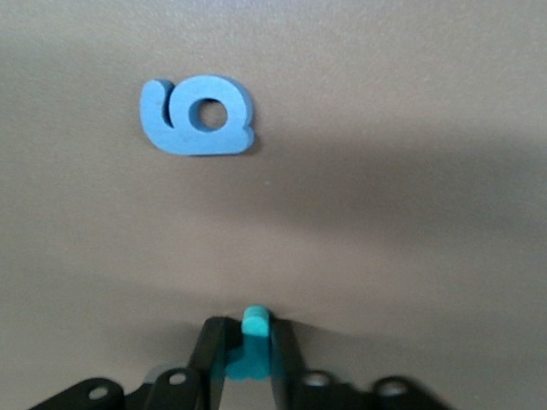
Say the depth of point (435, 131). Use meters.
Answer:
approximately 0.132 m
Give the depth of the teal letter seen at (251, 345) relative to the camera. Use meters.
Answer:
approximately 0.148 m
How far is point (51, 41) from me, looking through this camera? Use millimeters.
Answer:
approximately 137 mm
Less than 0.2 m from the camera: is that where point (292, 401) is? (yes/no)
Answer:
yes
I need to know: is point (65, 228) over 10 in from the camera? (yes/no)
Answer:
no
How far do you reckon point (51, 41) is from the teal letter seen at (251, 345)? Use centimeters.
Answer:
approximately 11.7 cm
